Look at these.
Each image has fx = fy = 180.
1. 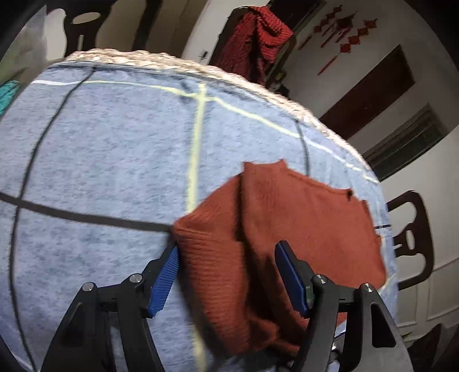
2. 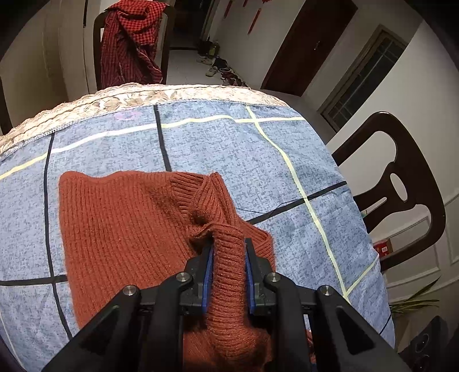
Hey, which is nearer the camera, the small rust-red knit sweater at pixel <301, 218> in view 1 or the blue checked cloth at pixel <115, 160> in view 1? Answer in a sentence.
The blue checked cloth is nearer the lens.
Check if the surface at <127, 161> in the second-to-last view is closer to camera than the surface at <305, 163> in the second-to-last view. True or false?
true
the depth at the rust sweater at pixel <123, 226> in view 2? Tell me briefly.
About 12.1 cm.
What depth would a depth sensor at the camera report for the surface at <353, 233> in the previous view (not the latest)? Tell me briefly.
About 22.8 cm from the camera.
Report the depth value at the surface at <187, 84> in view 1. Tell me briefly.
18.8 cm.
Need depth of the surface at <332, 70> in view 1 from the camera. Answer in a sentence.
The surface at <332, 70> in view 1 sits about 157.8 cm away.
